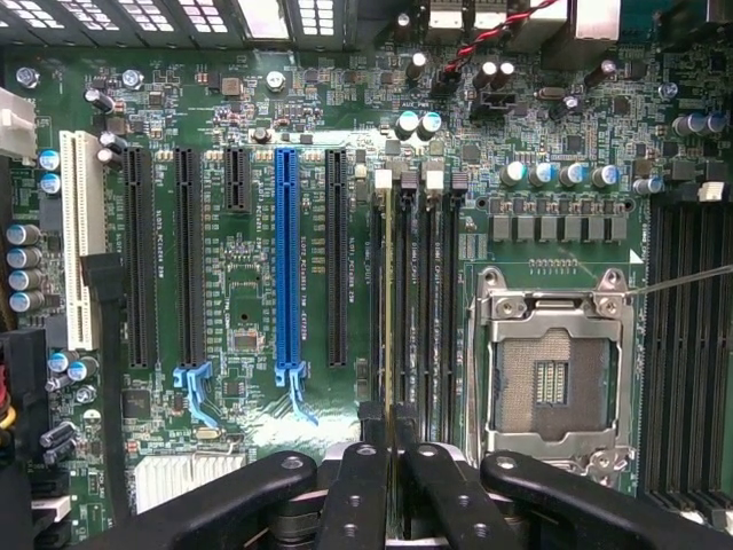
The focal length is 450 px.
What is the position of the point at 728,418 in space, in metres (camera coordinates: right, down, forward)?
(0.169, 0.064, 0.207)

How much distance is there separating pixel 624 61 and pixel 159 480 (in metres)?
0.271

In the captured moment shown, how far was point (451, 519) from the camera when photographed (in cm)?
7.9

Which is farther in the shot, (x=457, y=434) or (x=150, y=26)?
(x=457, y=434)

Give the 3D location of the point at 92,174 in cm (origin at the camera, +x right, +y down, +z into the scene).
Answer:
(-10.9, -4.2, 17.9)

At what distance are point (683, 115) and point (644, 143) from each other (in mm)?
22

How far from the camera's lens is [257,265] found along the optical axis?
0.194 metres

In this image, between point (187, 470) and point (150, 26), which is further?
point (187, 470)

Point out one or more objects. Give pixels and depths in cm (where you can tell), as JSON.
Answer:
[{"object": "ram", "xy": [389, 298]}, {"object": "thin wire", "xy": [687, 279]}, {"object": "CPU socket", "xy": [550, 371], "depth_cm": 20.1}]

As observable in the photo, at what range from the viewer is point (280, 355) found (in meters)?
0.187

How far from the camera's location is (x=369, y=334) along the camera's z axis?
0.198 m

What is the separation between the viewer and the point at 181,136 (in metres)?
0.189

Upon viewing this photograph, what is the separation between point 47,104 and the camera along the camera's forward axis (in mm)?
185

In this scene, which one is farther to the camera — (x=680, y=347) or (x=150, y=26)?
(x=680, y=347)

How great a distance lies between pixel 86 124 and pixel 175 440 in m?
0.140

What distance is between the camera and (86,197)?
0.175m

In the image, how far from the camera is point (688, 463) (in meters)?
0.206

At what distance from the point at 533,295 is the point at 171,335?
0.159m
